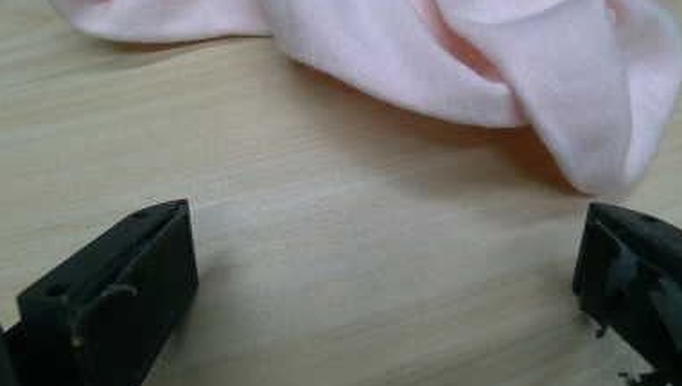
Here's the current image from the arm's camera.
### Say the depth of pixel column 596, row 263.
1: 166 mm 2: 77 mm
2

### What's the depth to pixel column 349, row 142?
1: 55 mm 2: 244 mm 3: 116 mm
3

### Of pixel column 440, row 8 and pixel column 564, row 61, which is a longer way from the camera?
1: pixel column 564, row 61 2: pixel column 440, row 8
2

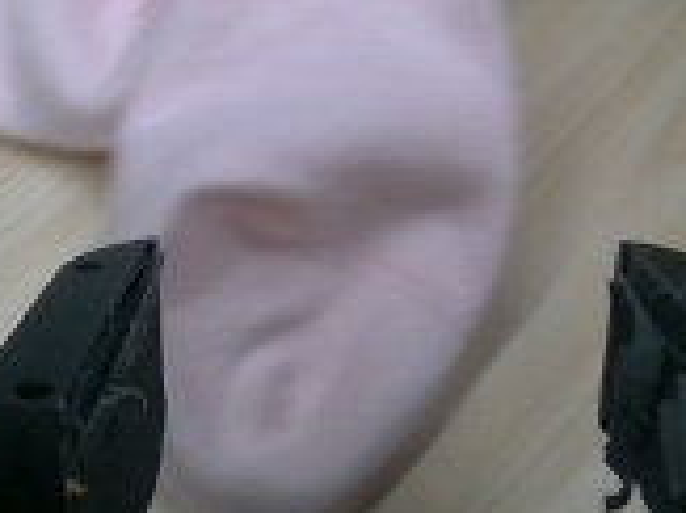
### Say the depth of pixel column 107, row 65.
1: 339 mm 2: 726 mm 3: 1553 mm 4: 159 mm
4

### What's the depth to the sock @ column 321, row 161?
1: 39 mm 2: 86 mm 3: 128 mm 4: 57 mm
3

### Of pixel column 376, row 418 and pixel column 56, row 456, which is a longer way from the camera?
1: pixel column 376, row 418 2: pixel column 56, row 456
1

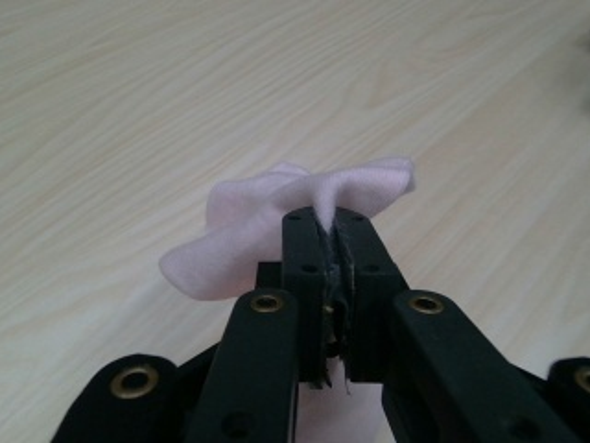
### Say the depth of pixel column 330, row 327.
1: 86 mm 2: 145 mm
1

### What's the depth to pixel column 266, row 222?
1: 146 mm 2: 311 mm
1

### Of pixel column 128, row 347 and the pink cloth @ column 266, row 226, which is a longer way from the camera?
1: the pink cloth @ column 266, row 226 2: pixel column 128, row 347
2

